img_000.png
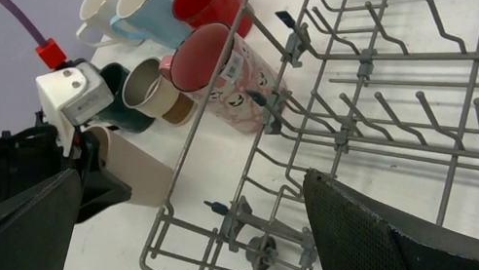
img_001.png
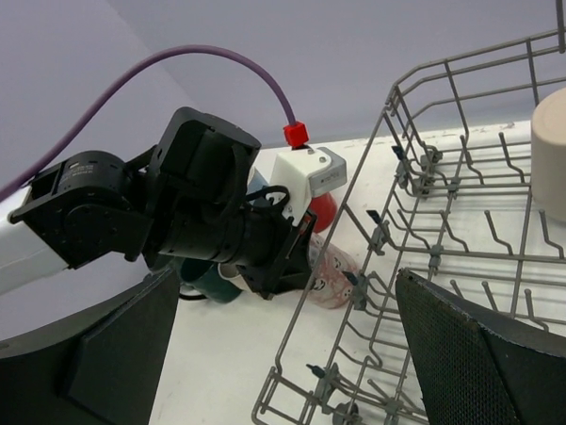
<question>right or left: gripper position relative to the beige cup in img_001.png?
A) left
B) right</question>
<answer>A) left</answer>
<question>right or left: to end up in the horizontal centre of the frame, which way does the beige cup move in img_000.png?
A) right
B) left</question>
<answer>A) right</answer>
